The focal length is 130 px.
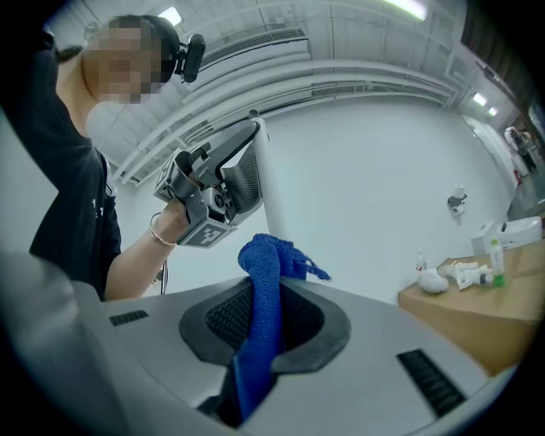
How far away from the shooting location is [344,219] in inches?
30.86

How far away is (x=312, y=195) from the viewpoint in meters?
0.90

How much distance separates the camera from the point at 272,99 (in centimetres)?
116.5

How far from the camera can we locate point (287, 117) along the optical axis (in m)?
1.29

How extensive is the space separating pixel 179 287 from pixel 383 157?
213.4 centimetres

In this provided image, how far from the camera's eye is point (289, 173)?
1017mm

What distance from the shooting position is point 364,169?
33.78 inches

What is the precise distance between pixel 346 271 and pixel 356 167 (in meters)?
0.78

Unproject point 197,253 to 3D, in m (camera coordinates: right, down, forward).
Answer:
(-0.609, 0.326, 0.986)

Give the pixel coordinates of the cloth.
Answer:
(260, 282)

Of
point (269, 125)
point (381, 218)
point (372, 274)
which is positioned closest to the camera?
point (372, 274)

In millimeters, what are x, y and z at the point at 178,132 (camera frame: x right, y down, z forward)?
(-1091, -986, 1186)

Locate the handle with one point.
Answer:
(272, 192)

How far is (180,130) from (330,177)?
1.70 m

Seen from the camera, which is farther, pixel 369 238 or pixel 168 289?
pixel 168 289

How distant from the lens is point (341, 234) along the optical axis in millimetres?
756

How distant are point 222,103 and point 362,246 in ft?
5.87

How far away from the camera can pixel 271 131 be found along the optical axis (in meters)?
1.26

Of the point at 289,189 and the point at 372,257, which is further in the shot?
the point at 289,189
